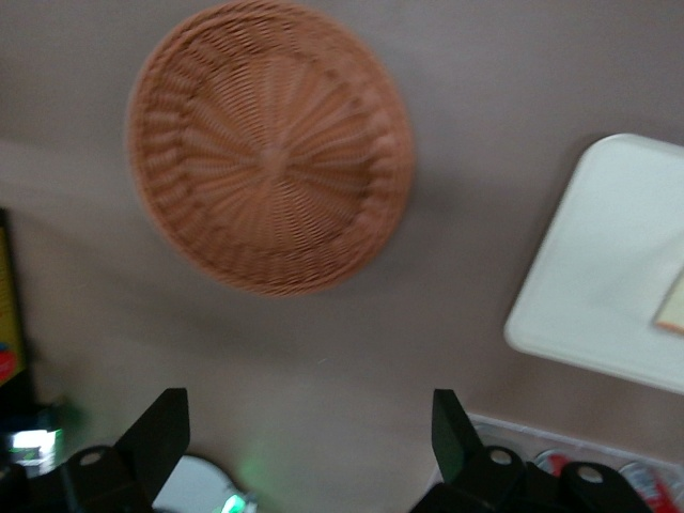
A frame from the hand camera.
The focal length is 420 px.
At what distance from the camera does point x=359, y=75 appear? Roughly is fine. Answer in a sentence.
Its depth is about 396 millimeters.
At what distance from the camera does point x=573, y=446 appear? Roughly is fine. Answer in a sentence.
Its depth is about 571 millimeters.
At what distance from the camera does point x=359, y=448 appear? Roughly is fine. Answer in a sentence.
Its depth is about 623 millimeters.
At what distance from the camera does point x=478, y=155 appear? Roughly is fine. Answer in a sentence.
Its depth is about 447 millimeters.
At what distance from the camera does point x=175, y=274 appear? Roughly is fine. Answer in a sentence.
Its depth is about 548 millimeters.
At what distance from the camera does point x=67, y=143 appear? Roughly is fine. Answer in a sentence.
Its depth is about 499 millimeters.
